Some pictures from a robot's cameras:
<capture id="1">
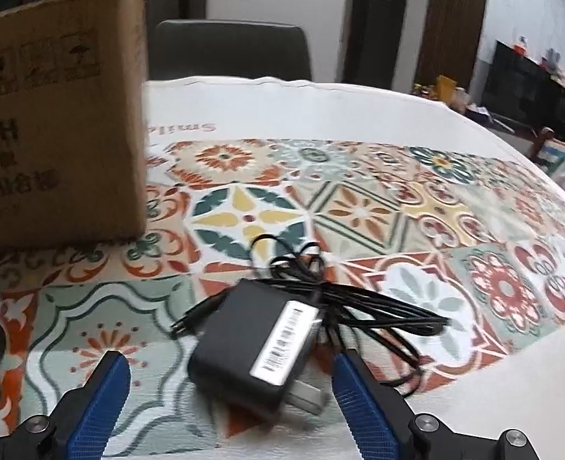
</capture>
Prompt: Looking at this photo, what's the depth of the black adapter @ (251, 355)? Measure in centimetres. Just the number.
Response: 11.9

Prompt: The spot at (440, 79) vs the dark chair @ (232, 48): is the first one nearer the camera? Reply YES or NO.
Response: NO

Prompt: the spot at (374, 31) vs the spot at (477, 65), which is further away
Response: spot at (374, 31)

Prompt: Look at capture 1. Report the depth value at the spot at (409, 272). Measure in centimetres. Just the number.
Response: 21.7

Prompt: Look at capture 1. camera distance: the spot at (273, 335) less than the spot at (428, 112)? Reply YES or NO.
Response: YES

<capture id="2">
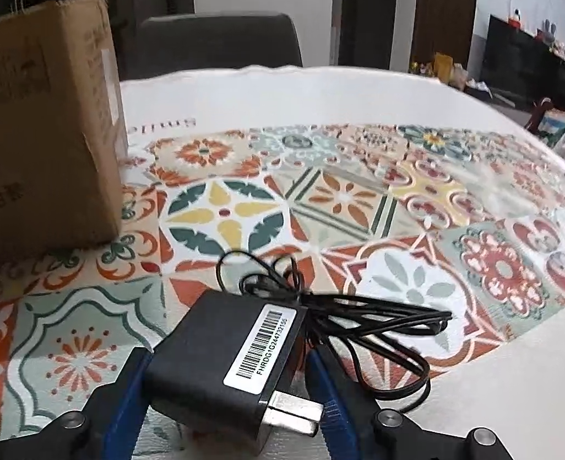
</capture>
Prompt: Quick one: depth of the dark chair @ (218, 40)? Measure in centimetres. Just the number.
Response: 67.2

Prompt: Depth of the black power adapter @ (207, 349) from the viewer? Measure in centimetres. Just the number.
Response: 10.4

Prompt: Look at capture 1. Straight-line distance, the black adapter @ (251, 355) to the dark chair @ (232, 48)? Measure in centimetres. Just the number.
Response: 74.0

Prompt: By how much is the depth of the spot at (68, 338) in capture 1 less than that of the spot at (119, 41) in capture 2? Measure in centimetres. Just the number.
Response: 113.1

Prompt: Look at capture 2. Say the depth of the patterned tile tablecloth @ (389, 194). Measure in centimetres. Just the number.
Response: 26.4

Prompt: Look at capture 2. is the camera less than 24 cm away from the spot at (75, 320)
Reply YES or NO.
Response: YES

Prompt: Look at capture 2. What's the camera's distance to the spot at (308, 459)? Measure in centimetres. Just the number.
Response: 11.1

